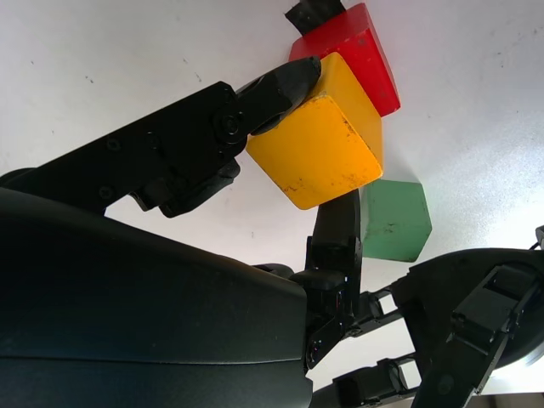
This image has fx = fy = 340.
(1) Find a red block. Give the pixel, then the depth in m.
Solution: (361,51), 0.158 m
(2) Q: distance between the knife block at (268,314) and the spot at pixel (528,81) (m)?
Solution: not in the image
